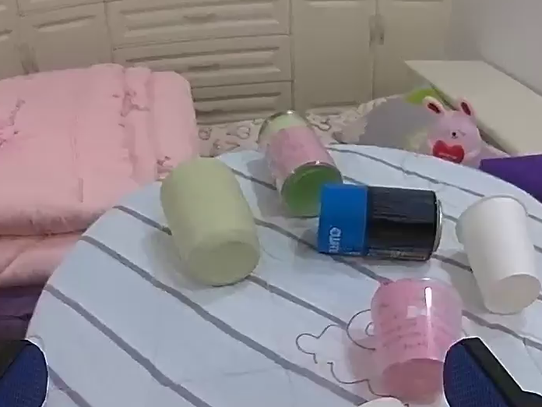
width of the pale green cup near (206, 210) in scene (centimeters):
7.1
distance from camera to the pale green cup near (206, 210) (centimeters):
40.6
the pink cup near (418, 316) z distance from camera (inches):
11.6
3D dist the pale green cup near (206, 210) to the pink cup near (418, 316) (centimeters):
19.6
